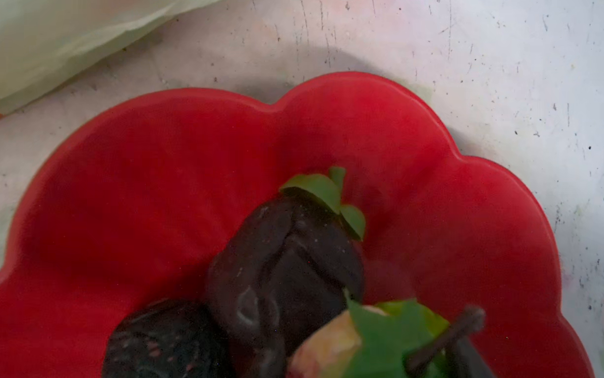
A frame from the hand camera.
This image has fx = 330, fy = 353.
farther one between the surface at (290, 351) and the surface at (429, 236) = surface at (429, 236)
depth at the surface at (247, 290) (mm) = 118
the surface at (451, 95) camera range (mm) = 207
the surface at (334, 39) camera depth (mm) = 194
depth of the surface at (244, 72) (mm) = 181
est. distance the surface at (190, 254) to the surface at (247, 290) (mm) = 51
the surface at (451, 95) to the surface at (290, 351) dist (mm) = 176
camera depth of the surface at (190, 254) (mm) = 159
